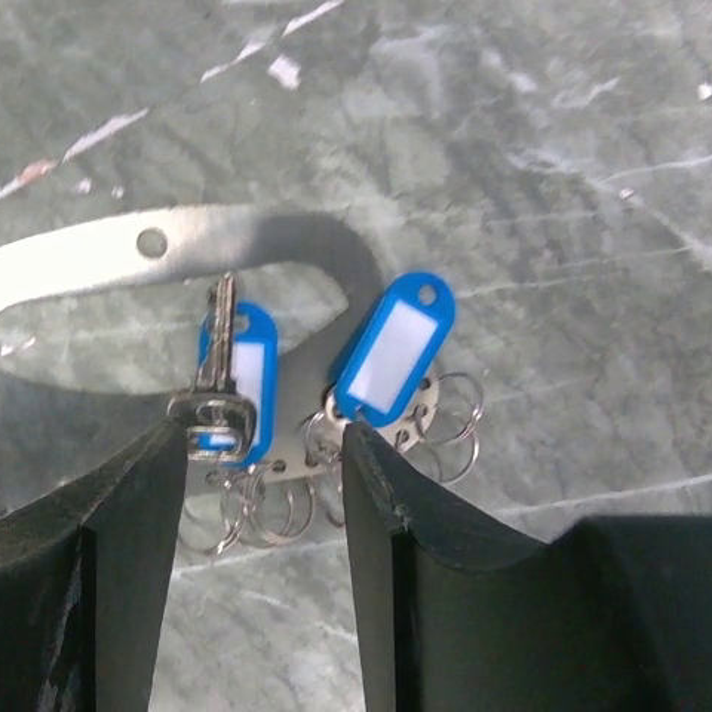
> Is the blue tag near (x=414, y=312) further left than the gripper is? (yes/no)
No.
> Am I to the right of the key near (x=218, y=414), meaning I should slide left? (yes/no)
Yes.
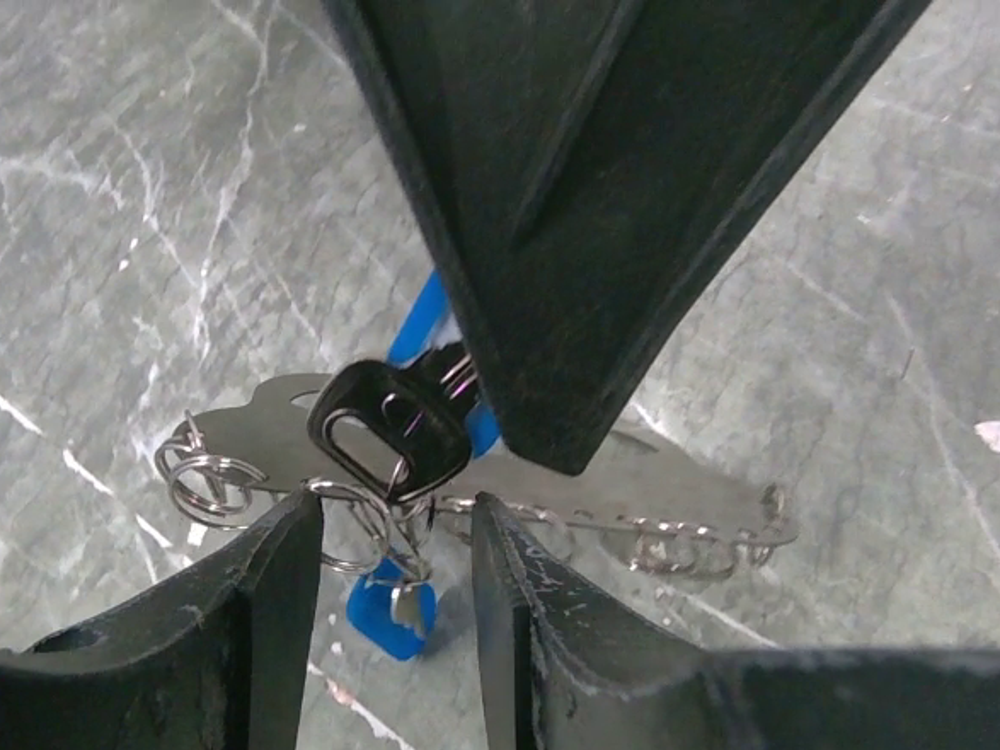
> Is the small white scrap near (x=992, y=430) further left than the gripper is? (yes/no)
No.
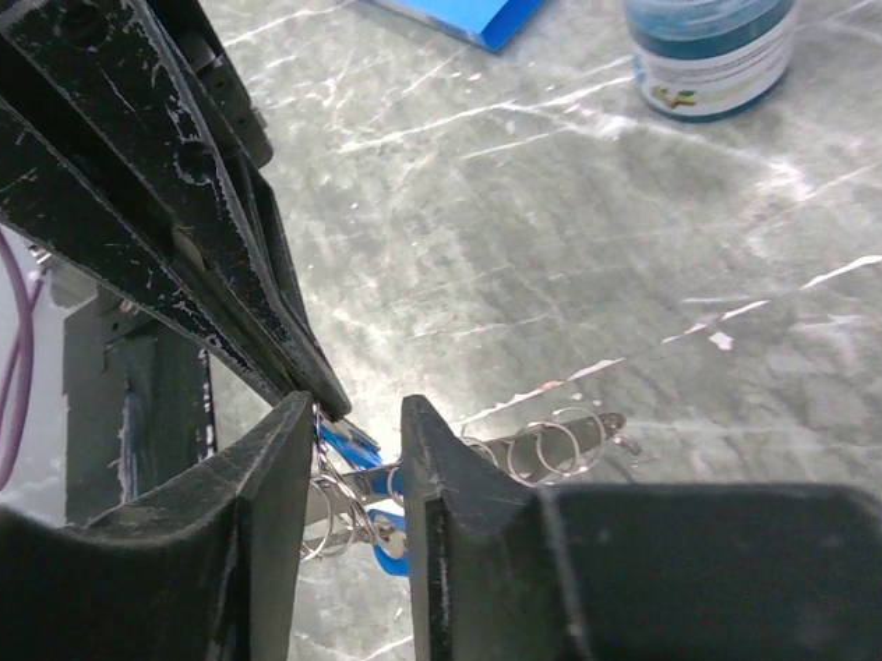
> Is the jar near (x=712, y=45) further left than the gripper is? (yes/no)
No.
